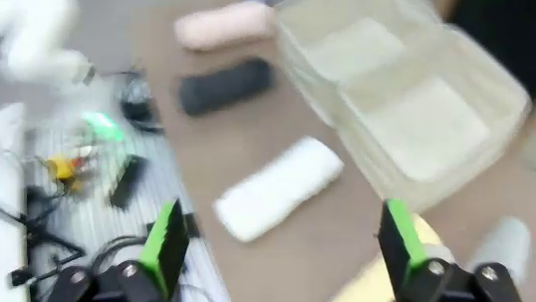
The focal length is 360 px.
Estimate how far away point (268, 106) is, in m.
0.761
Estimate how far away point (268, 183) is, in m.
0.584
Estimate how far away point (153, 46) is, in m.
0.923
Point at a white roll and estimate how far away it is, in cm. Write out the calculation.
Location: (256, 204)
Edge pixels: (225, 226), (332, 151)
Size in the image = sqrt((332 - 225)^2 + (226 - 151)^2) = 131 px
True size: about 21.6 cm
Distance = focal length * true size / size in the image = 360 * 21.6 / 131 = 59.4 cm
